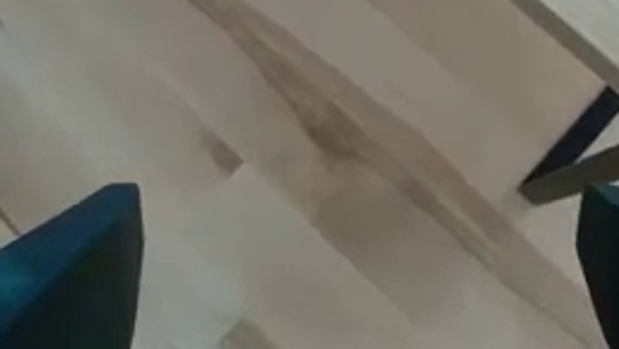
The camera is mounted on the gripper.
Which sits closer to the camera, the surface at [593, 220] or the surface at [449, 234], in this frame? Answer in a sentence.
It looks like the surface at [593, 220] is nearer.
Work out how far the surface at [523, 314] is from the camera's viewpoint. Answer in a sentence.
I'd estimate 32.3 cm.
Along the viewing direction, how far away is the surface at [533, 309]? Tell me briefly.
Approximately 32.3 cm.
